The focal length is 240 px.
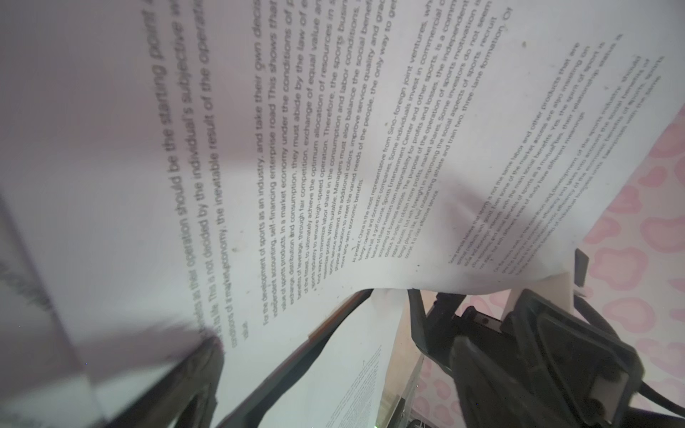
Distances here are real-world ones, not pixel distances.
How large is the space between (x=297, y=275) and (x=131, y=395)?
6.8 centimetres

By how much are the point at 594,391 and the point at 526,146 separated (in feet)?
0.42

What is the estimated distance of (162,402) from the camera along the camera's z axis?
6.5 cm

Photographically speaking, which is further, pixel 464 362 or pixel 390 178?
pixel 390 178

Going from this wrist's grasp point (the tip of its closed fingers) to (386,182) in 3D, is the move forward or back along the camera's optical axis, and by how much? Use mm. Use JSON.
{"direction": "forward", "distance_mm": 43}

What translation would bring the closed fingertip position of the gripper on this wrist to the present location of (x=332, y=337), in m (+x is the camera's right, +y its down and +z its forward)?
(0.000, 0.030, 0.072)

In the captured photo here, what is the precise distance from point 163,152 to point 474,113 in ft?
0.45

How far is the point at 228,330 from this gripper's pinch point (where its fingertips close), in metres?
0.04

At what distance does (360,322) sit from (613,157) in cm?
19.5

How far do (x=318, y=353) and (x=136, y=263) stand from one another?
0.409 ft

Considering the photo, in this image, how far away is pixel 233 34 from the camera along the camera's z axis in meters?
0.07

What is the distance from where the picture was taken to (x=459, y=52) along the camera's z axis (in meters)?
0.11

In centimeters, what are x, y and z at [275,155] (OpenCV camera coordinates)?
(-2.2, -2.0, 9.0)

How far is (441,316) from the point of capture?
0.692 ft

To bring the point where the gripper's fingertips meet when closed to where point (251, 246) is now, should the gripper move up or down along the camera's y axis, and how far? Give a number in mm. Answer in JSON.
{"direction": "up", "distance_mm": 39}

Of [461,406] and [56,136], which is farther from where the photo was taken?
[461,406]

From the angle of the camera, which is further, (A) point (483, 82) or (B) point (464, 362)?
(A) point (483, 82)

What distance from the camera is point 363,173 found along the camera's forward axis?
5.08 inches

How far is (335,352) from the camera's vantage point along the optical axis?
0.17m

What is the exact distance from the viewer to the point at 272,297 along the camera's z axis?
111mm

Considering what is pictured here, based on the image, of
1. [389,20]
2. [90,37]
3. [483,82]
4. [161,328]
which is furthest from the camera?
[483,82]

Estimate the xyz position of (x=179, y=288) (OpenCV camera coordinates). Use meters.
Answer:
(-0.048, 0.022, 0.074)

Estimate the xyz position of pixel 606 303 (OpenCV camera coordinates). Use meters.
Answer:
(0.584, 0.180, 0.514)

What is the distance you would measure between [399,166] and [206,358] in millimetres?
119

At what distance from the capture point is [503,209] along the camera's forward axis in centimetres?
15.4

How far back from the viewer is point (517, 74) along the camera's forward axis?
0.386 feet

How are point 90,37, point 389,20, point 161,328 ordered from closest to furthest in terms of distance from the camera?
point 90,37
point 161,328
point 389,20
